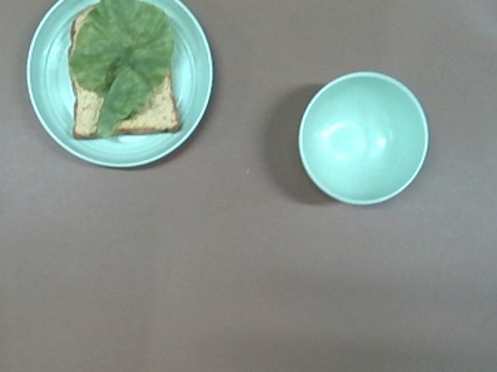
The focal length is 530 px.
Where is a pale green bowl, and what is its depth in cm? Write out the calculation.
Location: (364, 134)
Endpoints: (363, 73), (363, 204)
Size in pixels = 204 - 73 = 131 px
Physical size ≈ 13.6 cm
Depth = focal length × physical size / size in pixels = 530 × 13.6 / 131 = 55.0 cm
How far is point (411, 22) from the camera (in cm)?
59.1
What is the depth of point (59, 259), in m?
0.608
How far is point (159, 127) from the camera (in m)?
0.575
